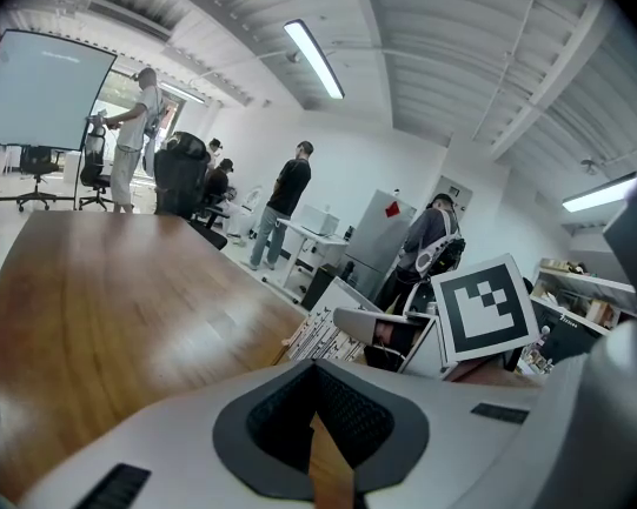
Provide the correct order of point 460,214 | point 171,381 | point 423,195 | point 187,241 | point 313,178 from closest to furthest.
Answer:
point 171,381 → point 187,241 → point 460,214 → point 423,195 → point 313,178

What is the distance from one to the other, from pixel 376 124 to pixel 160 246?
352.6 cm

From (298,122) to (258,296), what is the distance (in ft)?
13.171

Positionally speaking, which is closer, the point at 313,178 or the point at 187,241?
the point at 187,241

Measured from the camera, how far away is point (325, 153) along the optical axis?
3.034 meters

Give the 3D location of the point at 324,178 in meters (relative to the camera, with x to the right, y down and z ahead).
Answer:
(0.106, -1.363, 3.049)

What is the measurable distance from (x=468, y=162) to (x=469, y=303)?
3.089 metres

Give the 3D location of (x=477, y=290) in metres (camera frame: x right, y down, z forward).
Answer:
(0.108, 0.023, 0.096)

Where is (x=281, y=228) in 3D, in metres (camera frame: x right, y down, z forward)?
(-0.501, -0.361, 2.413)

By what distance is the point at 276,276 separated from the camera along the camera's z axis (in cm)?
239.0

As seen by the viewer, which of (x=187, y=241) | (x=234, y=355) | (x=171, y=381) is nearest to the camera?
(x=171, y=381)

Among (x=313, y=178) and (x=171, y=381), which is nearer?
(x=171, y=381)

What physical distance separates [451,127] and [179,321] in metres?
3.449

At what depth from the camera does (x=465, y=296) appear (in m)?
0.099

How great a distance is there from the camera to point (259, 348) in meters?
0.296

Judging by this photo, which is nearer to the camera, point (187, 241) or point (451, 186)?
point (187, 241)

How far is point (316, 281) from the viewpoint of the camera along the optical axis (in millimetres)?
1883

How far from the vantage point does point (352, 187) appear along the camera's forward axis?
286.3 centimetres

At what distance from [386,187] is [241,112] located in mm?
4307

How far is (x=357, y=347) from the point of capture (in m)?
0.191

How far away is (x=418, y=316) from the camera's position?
12.2 centimetres

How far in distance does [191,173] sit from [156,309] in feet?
4.963

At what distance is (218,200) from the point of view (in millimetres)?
2490
